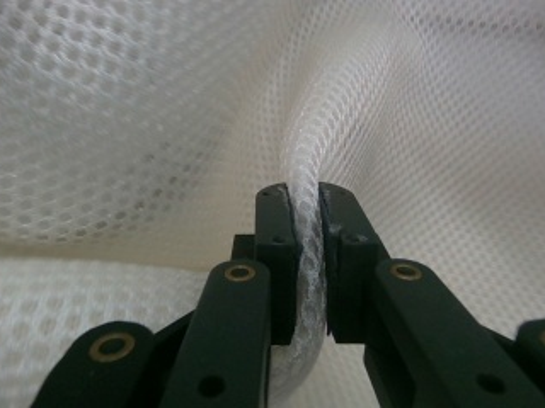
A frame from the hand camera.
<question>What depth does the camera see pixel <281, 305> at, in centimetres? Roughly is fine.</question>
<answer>Approximately 8 centimetres.</answer>
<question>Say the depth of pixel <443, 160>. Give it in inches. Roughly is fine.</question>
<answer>It's roughly 8 inches from the lens.</answer>
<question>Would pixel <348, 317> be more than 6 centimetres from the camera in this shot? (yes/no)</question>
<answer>Yes</answer>
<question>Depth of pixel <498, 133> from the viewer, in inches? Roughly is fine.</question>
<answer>That's 8 inches.</answer>
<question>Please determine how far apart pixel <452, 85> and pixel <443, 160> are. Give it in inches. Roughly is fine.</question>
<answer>The distance is about 2 inches.</answer>
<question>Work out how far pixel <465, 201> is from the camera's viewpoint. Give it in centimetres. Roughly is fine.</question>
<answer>The camera is 21 centimetres from pixel <465, 201>.</answer>
